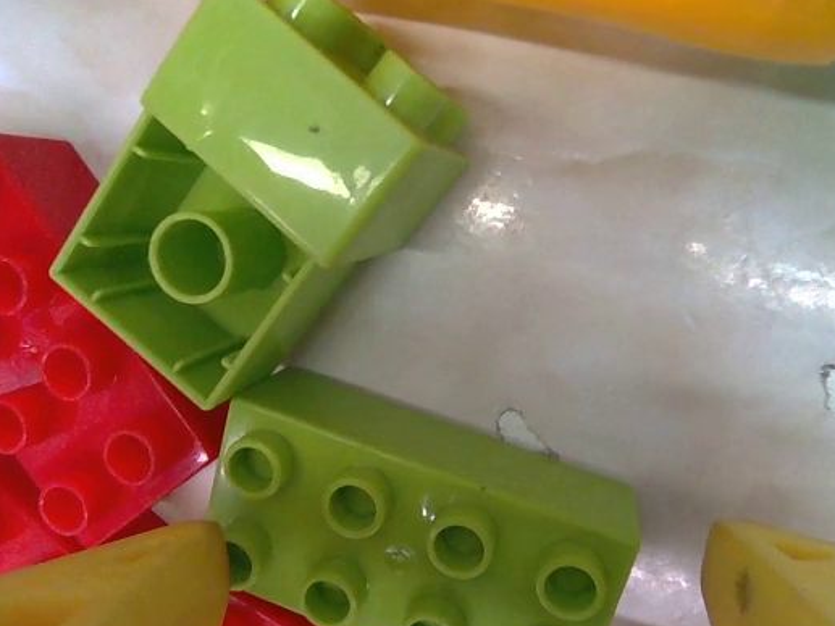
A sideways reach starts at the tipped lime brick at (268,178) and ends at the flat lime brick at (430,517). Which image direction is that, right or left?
right

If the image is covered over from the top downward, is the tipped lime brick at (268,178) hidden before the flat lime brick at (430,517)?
yes

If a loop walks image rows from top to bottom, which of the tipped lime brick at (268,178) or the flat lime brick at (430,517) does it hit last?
the flat lime brick

